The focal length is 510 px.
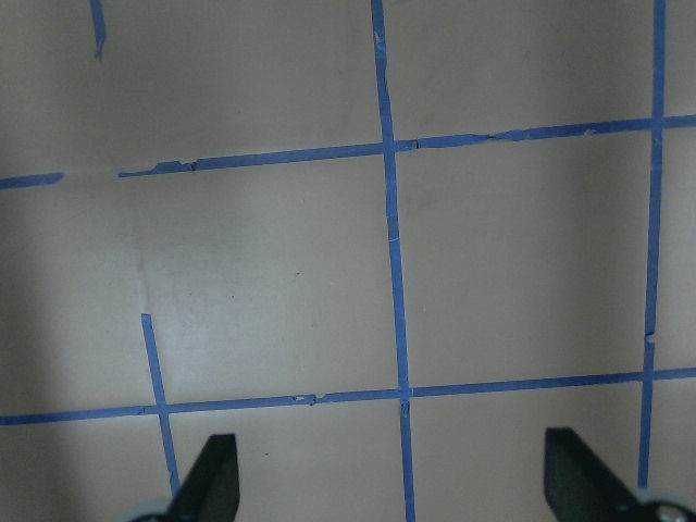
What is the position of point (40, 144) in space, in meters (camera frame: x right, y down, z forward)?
(-0.285, -0.108, 0.465)

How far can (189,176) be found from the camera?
1.532ft

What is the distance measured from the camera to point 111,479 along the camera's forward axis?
0.535 metres

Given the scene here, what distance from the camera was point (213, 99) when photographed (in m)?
0.452

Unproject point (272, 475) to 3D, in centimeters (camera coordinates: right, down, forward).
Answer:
(-8.1, 22.5, 52.9)

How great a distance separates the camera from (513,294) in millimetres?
481

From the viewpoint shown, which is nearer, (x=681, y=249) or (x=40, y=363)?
(x=681, y=249)

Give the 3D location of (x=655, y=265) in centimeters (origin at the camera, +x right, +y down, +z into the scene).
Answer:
(28.5, 0.4, 47.2)

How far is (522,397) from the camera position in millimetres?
503

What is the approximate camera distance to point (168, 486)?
535 millimetres

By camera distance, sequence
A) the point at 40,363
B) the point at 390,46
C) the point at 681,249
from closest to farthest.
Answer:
the point at 390,46 → the point at 681,249 → the point at 40,363

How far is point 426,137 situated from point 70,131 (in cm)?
32.5

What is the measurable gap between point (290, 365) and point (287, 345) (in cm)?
2.2

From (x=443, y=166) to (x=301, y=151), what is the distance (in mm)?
129

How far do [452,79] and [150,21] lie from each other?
0.269 metres

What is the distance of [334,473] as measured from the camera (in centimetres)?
52.7

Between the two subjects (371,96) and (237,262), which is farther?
(237,262)

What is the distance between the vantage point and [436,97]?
0.447m

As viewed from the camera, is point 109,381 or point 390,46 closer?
point 390,46

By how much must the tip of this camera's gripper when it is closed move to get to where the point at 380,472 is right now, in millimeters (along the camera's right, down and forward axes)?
(19, 162, 365)

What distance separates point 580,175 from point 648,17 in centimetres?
14.1

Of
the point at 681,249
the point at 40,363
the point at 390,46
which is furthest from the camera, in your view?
the point at 40,363

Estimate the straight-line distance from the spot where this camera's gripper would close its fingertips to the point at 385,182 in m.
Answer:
0.330

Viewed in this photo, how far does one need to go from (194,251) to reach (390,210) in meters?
0.191

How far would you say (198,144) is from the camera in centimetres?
46.1

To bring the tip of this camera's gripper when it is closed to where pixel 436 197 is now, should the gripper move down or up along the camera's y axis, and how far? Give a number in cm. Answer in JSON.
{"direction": "up", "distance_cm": 11.6}

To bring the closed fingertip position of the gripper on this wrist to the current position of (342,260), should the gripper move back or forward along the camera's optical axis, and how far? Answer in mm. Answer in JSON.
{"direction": "forward", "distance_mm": 319}
